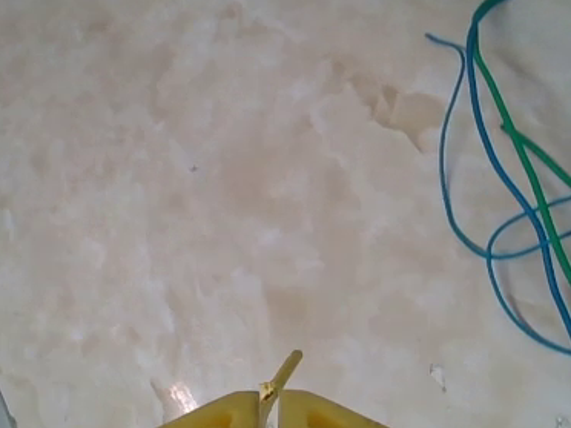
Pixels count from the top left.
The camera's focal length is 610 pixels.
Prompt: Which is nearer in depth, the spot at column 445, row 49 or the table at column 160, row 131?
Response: spot at column 445, row 49

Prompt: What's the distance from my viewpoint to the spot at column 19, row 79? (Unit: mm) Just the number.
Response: 455

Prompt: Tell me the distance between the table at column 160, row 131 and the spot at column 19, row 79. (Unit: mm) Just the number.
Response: 160

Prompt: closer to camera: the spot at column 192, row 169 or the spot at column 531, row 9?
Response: spot at column 531, row 9

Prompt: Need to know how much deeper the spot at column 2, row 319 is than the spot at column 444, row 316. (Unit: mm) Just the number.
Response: 107

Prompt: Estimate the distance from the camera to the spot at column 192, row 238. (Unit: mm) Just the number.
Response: 334

